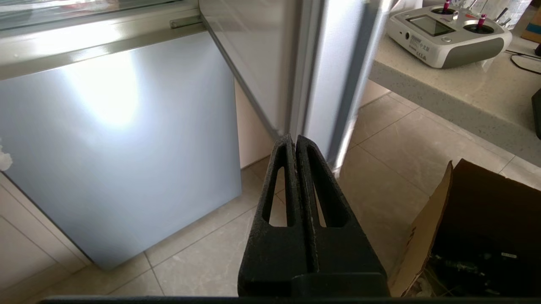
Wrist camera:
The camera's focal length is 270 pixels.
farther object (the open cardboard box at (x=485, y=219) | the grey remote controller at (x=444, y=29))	The open cardboard box
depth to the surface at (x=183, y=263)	42.3 in
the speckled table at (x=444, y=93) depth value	17.2 in
